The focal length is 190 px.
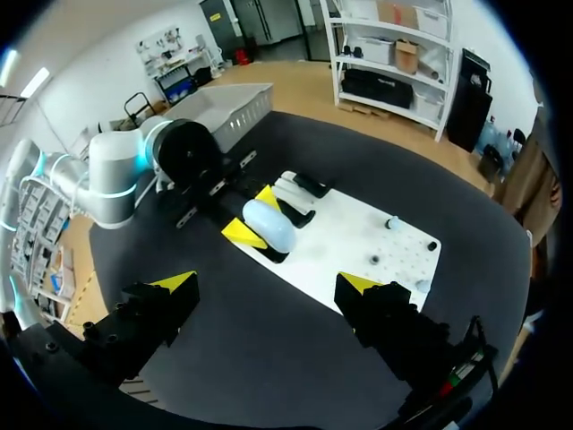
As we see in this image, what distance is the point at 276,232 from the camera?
151 mm

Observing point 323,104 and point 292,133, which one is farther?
point 323,104

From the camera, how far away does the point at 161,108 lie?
10.435 feet

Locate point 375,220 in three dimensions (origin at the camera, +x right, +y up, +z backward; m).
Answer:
(0.149, -0.017, -0.251)

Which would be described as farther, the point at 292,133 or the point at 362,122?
the point at 362,122

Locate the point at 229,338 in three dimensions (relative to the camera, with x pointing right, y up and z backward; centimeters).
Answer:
(-6.1, -17.7, -21.2)

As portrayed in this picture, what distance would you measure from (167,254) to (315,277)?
25.9 cm

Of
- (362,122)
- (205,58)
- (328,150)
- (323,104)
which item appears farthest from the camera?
(205,58)

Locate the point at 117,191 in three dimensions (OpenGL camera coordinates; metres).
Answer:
(-0.263, 0.030, -0.237)

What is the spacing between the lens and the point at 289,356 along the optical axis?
186 mm

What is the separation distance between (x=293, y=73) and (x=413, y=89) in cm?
206.3

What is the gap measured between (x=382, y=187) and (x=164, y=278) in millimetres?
410

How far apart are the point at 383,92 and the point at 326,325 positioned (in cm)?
199.1

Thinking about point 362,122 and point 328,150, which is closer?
point 328,150

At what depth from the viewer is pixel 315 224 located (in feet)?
0.89

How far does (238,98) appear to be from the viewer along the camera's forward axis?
0.53m

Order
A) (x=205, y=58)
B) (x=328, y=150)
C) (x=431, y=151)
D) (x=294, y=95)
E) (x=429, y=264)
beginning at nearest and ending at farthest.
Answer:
(x=429, y=264) → (x=328, y=150) → (x=431, y=151) → (x=294, y=95) → (x=205, y=58)

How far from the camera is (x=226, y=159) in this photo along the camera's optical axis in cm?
22.2

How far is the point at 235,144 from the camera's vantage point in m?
0.43

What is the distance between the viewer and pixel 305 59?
288.2 cm

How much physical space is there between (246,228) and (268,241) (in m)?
0.03

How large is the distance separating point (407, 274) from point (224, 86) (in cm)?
70.3

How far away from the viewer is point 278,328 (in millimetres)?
209
